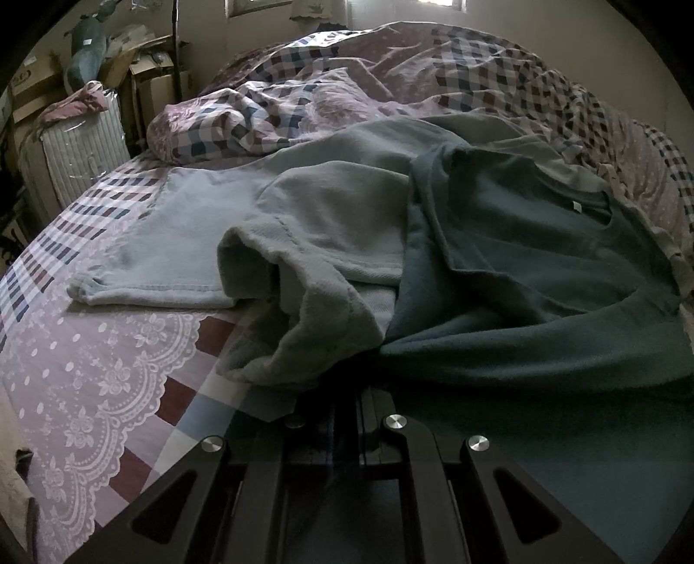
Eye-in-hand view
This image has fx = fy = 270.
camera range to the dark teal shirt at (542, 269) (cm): 16
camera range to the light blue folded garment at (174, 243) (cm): 20
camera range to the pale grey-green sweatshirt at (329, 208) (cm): 17
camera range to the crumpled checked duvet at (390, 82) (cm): 38
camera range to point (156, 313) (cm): 15
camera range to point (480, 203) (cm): 20
